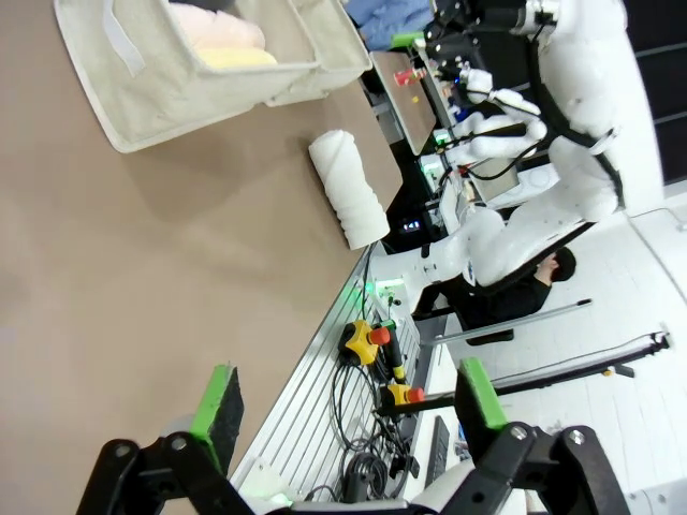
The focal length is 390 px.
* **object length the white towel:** 20.7 cm
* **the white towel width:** 7.3 cm
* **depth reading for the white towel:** 65.7 cm
